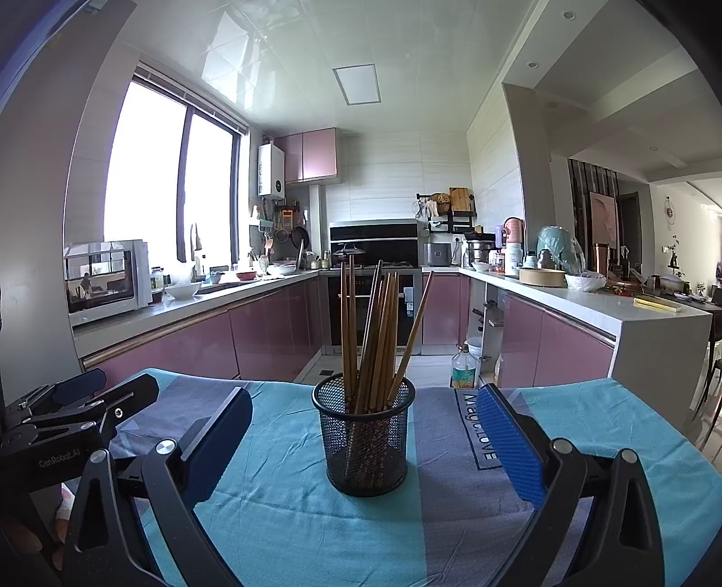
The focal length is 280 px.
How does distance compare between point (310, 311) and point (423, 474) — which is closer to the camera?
point (423, 474)

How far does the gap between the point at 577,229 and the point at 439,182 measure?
163.0 centimetres

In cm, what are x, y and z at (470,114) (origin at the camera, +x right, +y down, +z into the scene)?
(95.0, -176.0, 185.9)

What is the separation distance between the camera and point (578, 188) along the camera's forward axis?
2.138 metres

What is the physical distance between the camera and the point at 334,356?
7.892 feet

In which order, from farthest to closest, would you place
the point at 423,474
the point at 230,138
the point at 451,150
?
the point at 451,150 > the point at 230,138 > the point at 423,474

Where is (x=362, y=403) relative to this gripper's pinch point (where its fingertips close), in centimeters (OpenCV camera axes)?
(-0.2, 4.2, 10.5)

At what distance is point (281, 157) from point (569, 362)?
8.867ft

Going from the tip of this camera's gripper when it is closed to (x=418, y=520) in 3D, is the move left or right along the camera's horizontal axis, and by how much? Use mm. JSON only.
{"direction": "right", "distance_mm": 41}

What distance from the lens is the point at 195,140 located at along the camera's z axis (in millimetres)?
1418

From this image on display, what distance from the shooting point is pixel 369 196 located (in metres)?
2.610

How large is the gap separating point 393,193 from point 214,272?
1.832 metres

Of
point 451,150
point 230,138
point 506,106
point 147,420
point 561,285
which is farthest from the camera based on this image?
point 451,150

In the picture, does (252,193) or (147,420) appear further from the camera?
(252,193)

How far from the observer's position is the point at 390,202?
2.596 m

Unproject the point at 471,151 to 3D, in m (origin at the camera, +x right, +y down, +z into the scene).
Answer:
(1.065, -1.591, 2.248)

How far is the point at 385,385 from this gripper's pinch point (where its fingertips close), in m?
0.114

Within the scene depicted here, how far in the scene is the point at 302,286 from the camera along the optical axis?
6.521 ft

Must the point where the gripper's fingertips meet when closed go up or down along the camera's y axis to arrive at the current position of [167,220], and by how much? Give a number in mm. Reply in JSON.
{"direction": "up", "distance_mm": 604}

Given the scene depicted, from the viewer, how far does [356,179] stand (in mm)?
2587

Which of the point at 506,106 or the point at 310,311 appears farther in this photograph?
the point at 310,311

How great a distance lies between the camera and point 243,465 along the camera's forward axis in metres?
0.227

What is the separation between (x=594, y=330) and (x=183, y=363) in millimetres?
1165

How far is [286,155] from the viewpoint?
235.8 centimetres

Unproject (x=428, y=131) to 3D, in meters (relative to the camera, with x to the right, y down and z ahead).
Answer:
(0.654, -1.835, 2.311)

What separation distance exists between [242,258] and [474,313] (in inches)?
75.03

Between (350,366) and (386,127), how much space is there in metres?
2.760
